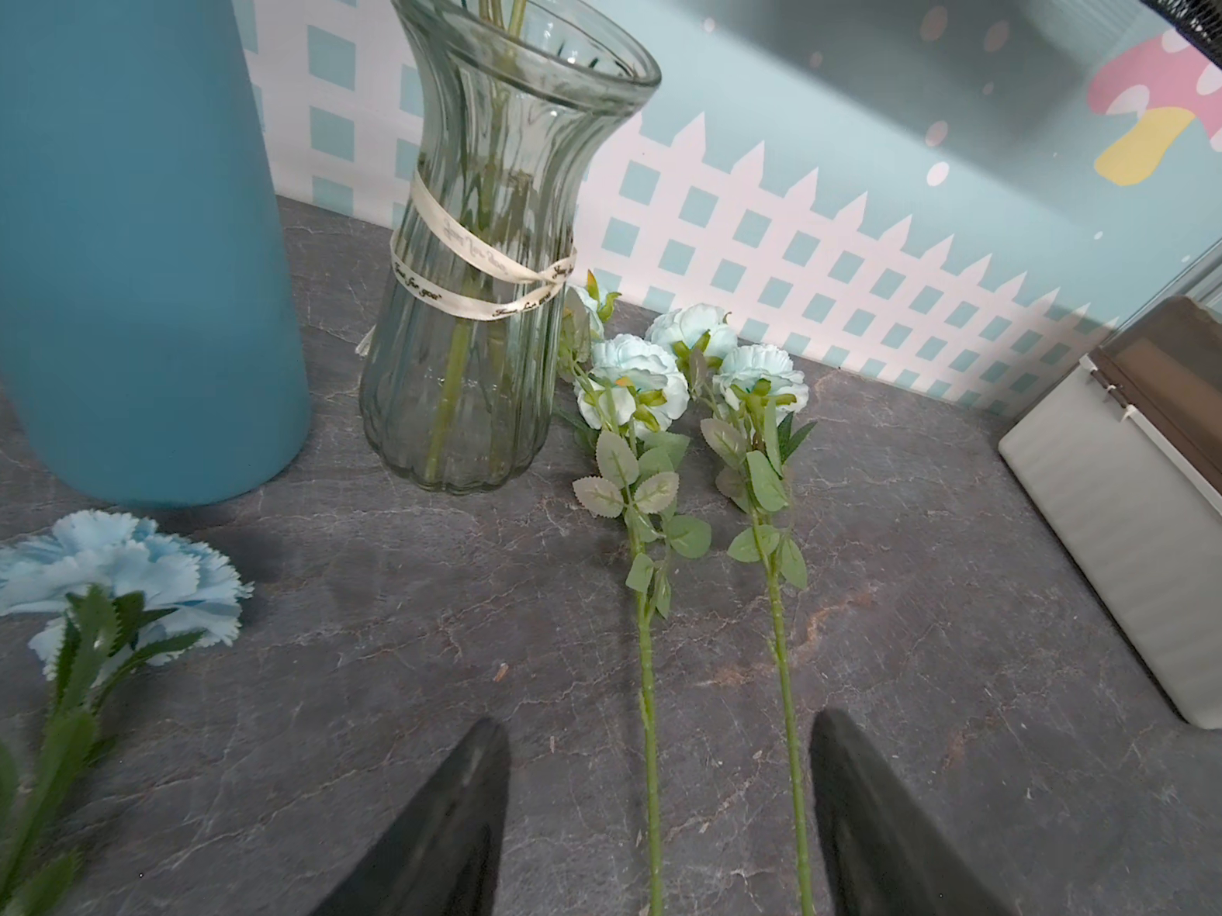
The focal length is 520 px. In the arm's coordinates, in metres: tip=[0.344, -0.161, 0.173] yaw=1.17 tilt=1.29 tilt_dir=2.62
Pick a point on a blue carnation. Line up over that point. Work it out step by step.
Blue carnation: pixel (100, 563)
Where the gripper would land: (493, 890)
Gap right in the picture ≈ -0.152 m
Gap up in the picture ≈ 0.064 m
Picture right, in the arm's axes = (cos(yaw), sin(yaw)) = (cos(1.17), sin(1.17)) = (0.390, 0.921)
Picture up, in the arm's axes = (-sin(yaw), cos(yaw)) = (-0.921, 0.390)
Move = gap right × picture right + gap up × picture up = -0.152 × (0.390, 0.921) + 0.064 × (-0.921, 0.390) = (-0.118, -0.115) m
New position = tip + move = (0.344, -0.161) + (-0.118, -0.115) = (0.226, -0.276) m
Distance to move = √((-0.118)² + (-0.115)²) = 0.165 m
Lined up already (within 0.02 m)? 0.165 ≥ 0.02, so no
